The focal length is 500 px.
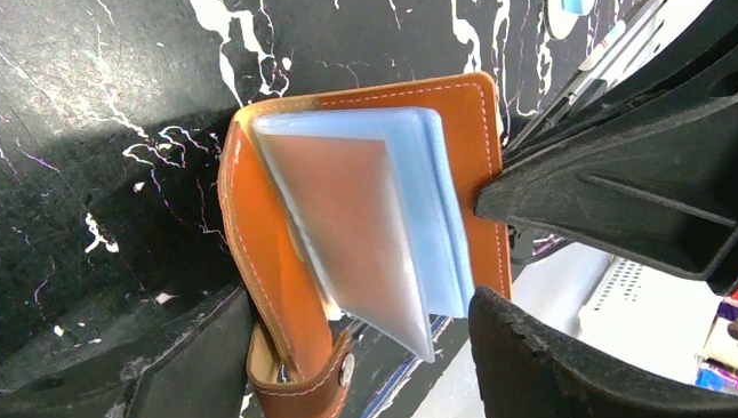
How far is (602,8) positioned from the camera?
0.443 meters

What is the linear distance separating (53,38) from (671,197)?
0.610 feet

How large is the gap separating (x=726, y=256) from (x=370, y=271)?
11.5 centimetres

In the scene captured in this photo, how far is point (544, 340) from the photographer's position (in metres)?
0.094

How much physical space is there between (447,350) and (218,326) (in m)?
0.300

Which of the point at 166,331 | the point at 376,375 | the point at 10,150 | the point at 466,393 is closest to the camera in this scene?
the point at 166,331

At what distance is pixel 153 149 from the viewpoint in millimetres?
159

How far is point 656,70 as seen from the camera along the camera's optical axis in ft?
0.522

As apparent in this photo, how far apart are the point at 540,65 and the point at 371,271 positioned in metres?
0.278

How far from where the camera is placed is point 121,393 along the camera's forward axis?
0.068 m

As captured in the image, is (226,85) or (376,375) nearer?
(226,85)

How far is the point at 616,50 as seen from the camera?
502 mm

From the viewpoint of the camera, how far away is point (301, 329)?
15.2cm

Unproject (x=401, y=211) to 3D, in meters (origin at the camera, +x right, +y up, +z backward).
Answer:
(0.010, -0.001, -0.150)

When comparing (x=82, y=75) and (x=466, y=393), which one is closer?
(x=82, y=75)

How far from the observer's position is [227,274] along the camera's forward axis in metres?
0.195

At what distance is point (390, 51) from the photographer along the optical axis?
0.236m

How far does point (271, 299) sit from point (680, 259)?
136 mm

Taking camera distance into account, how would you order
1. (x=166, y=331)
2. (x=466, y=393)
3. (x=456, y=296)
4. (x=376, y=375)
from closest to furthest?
(x=166, y=331)
(x=456, y=296)
(x=376, y=375)
(x=466, y=393)

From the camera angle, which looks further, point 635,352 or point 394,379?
point 635,352

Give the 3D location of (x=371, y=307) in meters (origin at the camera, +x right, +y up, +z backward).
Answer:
(0.001, -0.035, -0.172)

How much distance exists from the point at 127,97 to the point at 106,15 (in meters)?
0.023

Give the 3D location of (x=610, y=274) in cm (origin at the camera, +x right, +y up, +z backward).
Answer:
(38.4, -10.5, -77.8)
